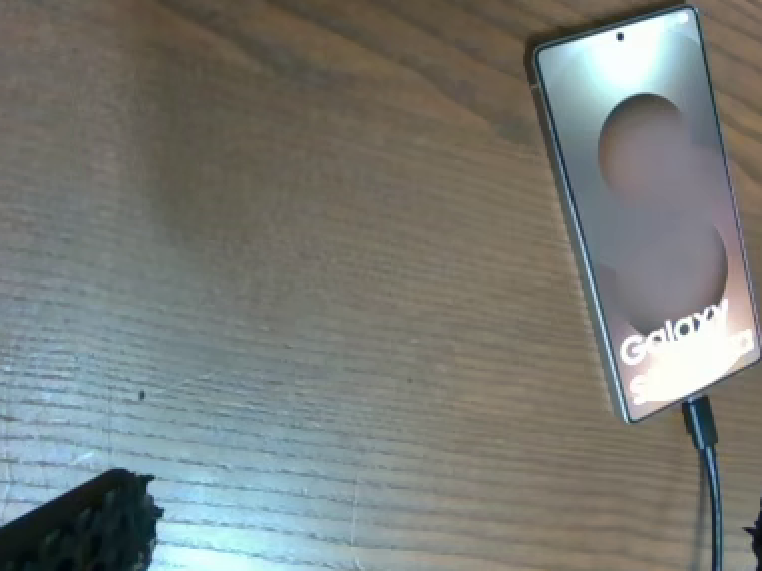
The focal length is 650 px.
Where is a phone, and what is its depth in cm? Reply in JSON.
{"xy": [622, 89], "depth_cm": 25.5}
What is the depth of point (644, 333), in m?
0.276
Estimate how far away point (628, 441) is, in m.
0.290
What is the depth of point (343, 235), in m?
0.231
